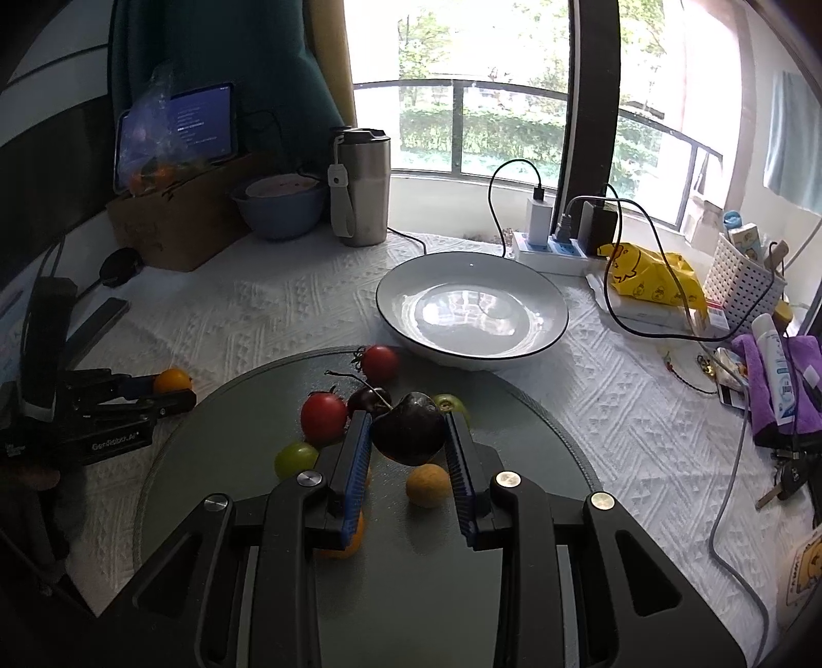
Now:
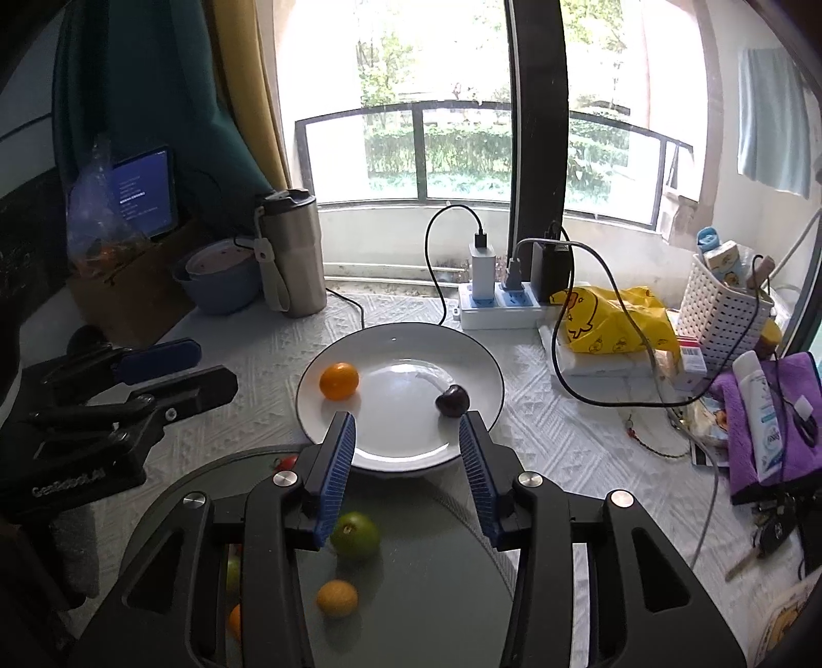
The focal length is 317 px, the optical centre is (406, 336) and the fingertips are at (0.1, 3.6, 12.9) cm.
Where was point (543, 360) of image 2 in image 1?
[592, 300]
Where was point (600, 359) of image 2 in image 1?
[641, 304]
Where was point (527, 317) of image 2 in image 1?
[576, 265]
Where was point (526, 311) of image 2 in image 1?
[576, 260]
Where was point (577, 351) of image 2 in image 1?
[622, 294]
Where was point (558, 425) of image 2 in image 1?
[609, 350]
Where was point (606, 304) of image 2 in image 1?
[648, 256]
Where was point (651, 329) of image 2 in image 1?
[684, 282]
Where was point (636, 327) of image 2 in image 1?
[674, 276]
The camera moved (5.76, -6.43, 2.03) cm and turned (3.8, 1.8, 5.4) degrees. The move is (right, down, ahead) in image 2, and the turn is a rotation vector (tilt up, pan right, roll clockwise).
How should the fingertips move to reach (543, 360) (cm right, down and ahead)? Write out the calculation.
Match in image 1: (592, 300)
Lens distortion: too large to triangulate
Estimated depth: about 31.3 cm
Right of the camera: about 14.5 cm
Down from the camera: about 2.6 cm
Offset = (right, down, depth) - fingertips = (14.5, 2.6, 31.3) - (0.1, 3.6, 12.9) = (14.4, -1.0, 18.4) cm
Between the fingers? no
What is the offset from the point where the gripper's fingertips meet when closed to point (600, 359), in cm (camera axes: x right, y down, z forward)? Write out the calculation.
Match in image 1: (641, 304)
Lens distortion: too large to triangulate
Estimated depth: about 27.2 cm
Right of the camera: about 19.3 cm
Down from the camera: about 2.4 cm
Offset = (right, down, depth) - fingertips = (19.3, 2.4, 27.2) - (0.1, 3.6, 12.9) = (19.2, -1.2, 14.3) cm
Between the fingers? no
